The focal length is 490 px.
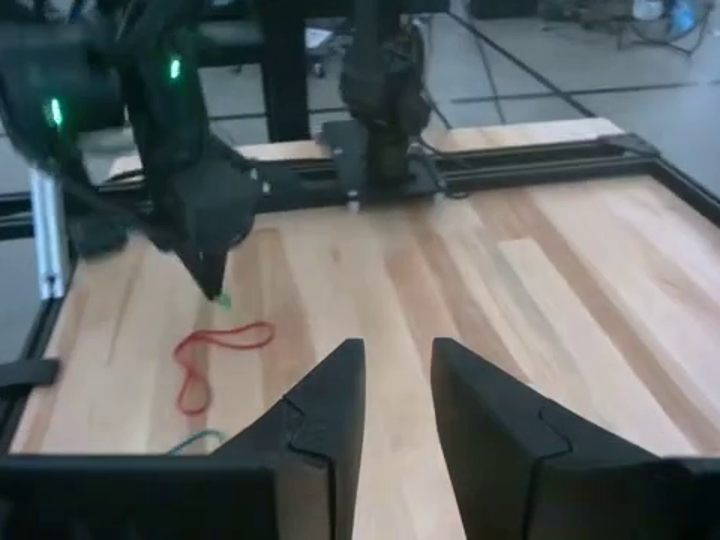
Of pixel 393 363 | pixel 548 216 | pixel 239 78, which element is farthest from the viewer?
pixel 239 78

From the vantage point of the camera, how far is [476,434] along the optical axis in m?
0.078

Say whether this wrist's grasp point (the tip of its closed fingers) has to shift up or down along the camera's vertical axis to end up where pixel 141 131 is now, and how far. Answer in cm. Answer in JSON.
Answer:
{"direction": "up", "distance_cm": 11.3}

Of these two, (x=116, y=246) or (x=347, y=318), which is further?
(x=116, y=246)

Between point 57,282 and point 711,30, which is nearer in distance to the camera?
point 57,282

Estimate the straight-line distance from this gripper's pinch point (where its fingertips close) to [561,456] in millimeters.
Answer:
53

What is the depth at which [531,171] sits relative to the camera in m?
0.641

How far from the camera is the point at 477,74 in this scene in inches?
133.45

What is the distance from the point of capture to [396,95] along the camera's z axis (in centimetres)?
52.1

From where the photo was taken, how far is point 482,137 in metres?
0.730

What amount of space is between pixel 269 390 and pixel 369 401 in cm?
8.2

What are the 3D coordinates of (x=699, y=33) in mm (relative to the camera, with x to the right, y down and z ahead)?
(2650, -1843, 3809)

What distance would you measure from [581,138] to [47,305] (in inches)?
28.38

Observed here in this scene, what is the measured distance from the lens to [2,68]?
26.7 centimetres

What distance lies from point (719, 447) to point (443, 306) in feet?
0.775

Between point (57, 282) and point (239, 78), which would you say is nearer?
point (57, 282)

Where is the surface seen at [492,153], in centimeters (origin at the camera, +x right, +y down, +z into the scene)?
(18.3, -16.0, 67.3)

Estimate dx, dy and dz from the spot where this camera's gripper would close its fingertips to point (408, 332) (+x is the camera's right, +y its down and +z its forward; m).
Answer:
(0.035, 0.037, 0.334)

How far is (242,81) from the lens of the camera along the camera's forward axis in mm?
2816

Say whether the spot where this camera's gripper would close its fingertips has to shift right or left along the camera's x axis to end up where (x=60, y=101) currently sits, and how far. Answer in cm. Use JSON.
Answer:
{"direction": "left", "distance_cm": 18.8}

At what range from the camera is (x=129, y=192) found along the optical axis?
589 millimetres

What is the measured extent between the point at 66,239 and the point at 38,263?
5.9 cm

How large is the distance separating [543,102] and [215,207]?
312.1cm

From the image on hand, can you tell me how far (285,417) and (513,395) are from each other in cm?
3.6

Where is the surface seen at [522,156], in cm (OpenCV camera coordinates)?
(22.3, -15.5, 67.1)

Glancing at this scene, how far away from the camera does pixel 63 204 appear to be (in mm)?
504

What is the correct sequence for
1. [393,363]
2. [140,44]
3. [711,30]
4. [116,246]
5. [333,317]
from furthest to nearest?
[711,30] → [116,246] → [333,317] → [393,363] → [140,44]
